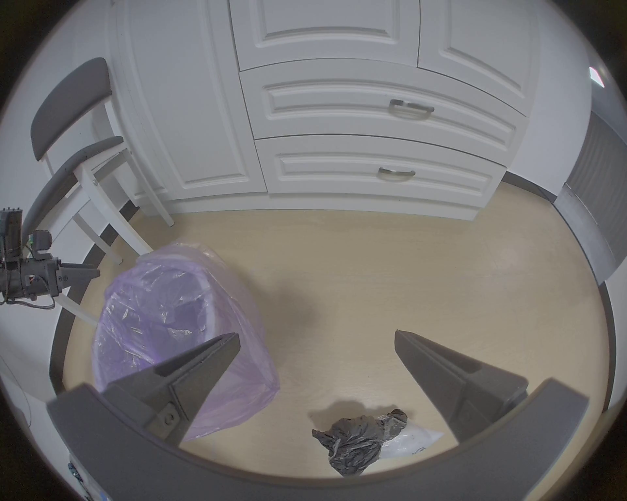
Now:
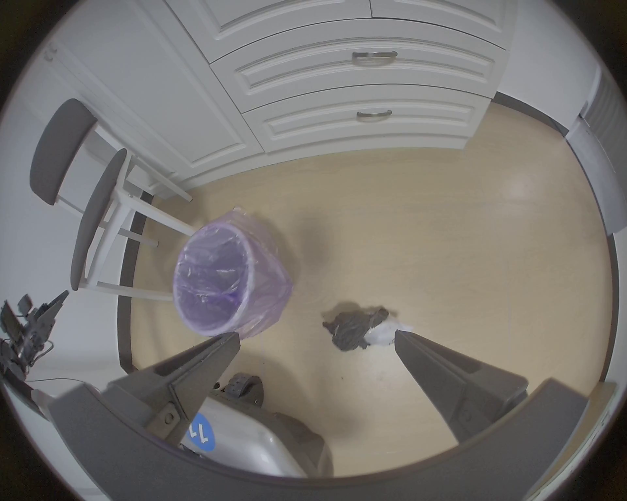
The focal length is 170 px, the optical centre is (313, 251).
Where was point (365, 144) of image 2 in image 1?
[378, 206]
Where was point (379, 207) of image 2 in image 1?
[393, 277]
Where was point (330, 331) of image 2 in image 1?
[325, 444]
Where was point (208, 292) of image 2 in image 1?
[141, 354]
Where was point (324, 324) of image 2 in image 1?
[315, 432]
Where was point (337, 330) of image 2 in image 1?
[337, 447]
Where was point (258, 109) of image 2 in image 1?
[275, 139]
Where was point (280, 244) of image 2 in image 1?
[262, 306]
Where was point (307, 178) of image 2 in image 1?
[309, 232]
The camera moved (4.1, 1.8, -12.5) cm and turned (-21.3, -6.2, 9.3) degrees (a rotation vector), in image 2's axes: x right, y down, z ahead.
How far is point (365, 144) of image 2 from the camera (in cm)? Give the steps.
Match in image 1: (378, 206)
Lens distortion: too large to triangulate
Depth ≈ 55.1 cm
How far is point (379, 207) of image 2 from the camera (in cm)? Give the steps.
Match in image 1: (393, 277)
Lens distortion: small
With the camera's turn undone = (393, 277) rotated by (21.3, 6.2, -9.3) degrees = (418, 196)
Shift in x = 418 - 379 = 39 px
Pixels from centre = 418 - 313 = 105 px
Depth = (focal length · move right - pixels from centre · move ahead) / shift = (170 · 4.1 - 105 · (-12.5)) / 39 = (697 - (-1312.5)) / 39 = 2009.5 / 39 = 51.5 cm
